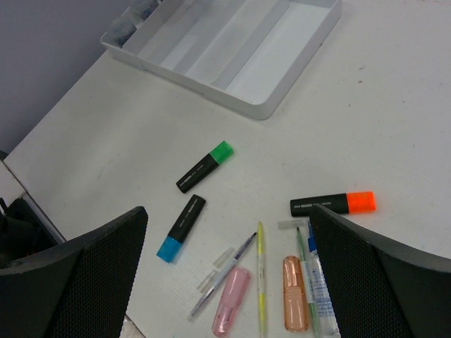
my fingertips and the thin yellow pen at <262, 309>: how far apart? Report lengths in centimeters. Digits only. 24
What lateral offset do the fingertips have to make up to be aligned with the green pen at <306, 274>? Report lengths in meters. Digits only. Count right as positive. 0.09
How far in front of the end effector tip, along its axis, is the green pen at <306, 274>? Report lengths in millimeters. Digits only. 40
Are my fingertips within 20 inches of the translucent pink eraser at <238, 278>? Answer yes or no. yes
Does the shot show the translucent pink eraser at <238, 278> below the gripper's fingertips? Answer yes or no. yes
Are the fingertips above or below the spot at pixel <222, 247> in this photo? above
